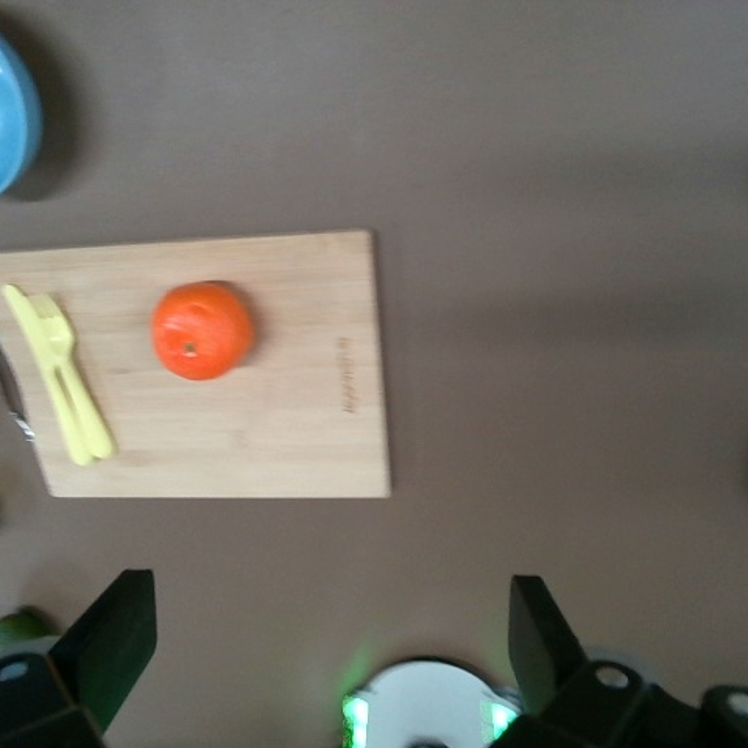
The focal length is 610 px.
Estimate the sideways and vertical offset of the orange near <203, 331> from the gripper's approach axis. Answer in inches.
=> 4.4 inches to the left / 2.9 inches up
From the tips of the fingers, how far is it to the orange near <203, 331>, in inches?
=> 12.4 inches
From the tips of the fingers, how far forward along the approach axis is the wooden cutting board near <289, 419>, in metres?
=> 0.366 metres
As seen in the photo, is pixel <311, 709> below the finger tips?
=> yes
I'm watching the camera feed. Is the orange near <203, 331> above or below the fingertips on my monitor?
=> above
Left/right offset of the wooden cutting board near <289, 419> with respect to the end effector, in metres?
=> 0.062 metres to the left
